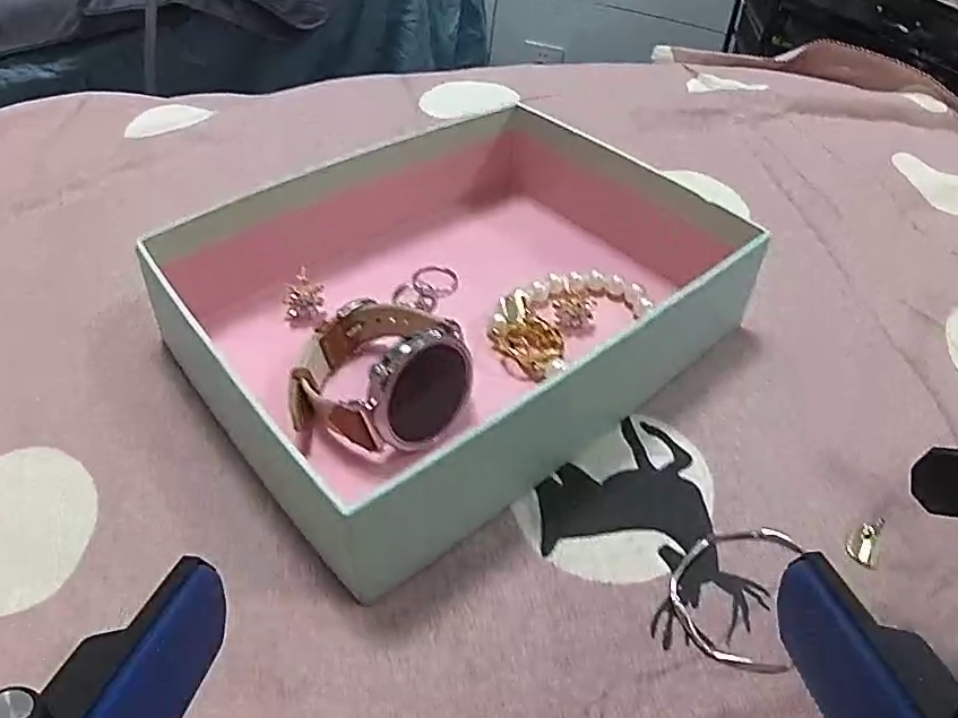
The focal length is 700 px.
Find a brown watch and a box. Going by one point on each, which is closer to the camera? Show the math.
Brown watch: at (420, 382), depth ~ 21.8 cm
Box: at (508, 199), depth ~ 35.4 cm
Compare the depths: 21.8 < 35.4
Answer: brown watch
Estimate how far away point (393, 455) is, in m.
0.228
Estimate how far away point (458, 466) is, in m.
0.179
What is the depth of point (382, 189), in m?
0.304
